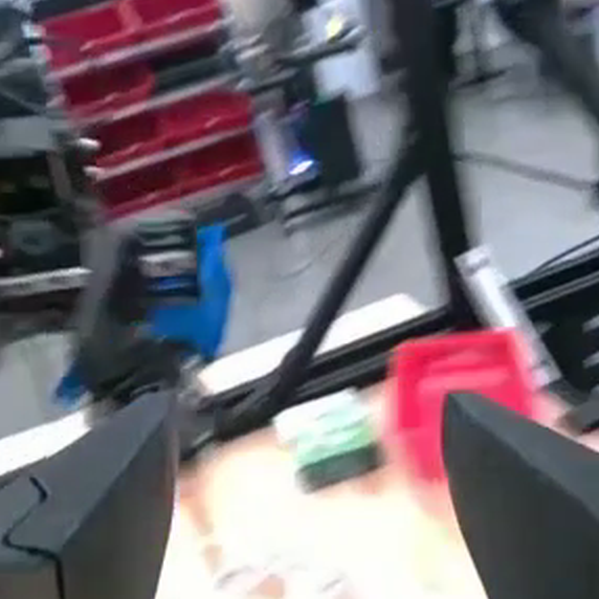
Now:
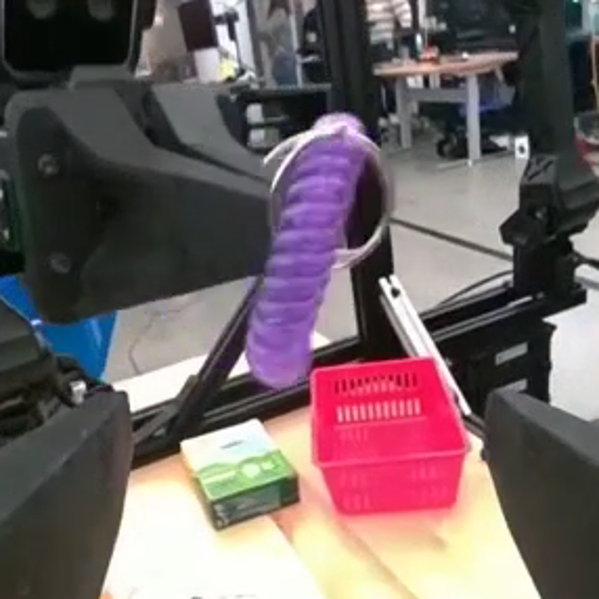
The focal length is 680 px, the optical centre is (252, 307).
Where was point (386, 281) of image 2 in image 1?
[470, 256]
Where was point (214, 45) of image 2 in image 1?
[318, 6]
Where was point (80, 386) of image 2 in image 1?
[193, 361]
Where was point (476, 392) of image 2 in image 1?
[567, 358]
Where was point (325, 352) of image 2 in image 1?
[418, 323]
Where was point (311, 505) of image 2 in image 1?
[392, 470]
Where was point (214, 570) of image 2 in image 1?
[303, 529]
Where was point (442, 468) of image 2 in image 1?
hidden
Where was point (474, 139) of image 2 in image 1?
out of view
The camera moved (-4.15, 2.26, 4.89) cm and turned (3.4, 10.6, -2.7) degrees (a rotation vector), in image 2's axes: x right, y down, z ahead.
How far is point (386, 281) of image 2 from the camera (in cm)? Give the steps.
Match in image 1: (470, 256)
Lens distortion: small
Without the rotation = (470, 256) rotated by (-3.4, -10.6, 2.7) degrees = (338, 305)
Parallax in x = 338 - 386 = -48 px
Pixels from centre = 338 - 252 = 86 px
Depth = (focal length · move right - pixels from centre · move ahead) / parallax = (680 · (-4.15) - 86 · 4.89) / (-48) = (-2822 - 420.54) / (-48) = -3242.54 / (-48) = 67.6 cm
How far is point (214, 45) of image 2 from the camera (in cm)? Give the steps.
Match in image 1: (318, 6)
Lens distortion: small
Without the rotation = (318, 6) rotated by (-3.4, -10.6, 2.7) degrees = (205, 54)
Parallax in x = 205 - 214 = -9 px, too small to triangulate
Depth ≈ 386.6 cm
